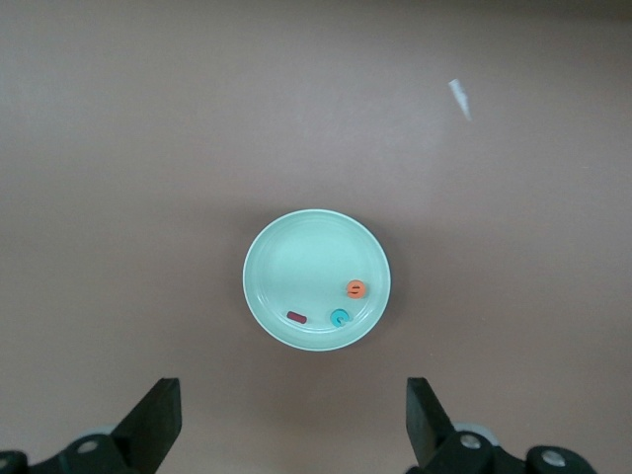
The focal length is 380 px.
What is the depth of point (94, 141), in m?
0.524
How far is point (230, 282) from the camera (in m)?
0.551
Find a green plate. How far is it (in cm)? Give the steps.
Position in the image: (303, 259)
Opposite edges: (243, 279), (389, 279)
Apparent size = 389 - 243 = 146 px
Real size ≈ 19.8 cm
Distance from the camera = focal length * real size / apparent size = 380 * 19.8 / 146 = 51.5 cm
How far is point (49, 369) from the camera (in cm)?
60.1
